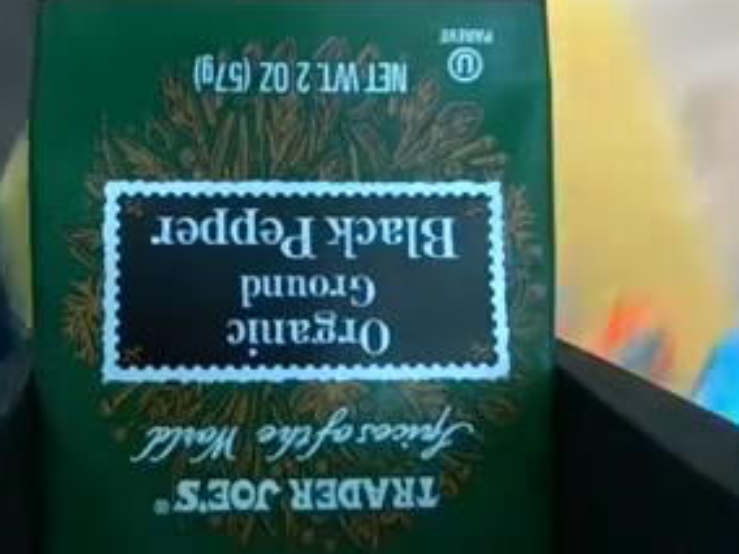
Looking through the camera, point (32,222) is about 8.4 cm away.
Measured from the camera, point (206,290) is 8.4 cm away.
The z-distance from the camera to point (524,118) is 9.3 cm.
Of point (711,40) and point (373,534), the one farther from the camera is point (711,40).
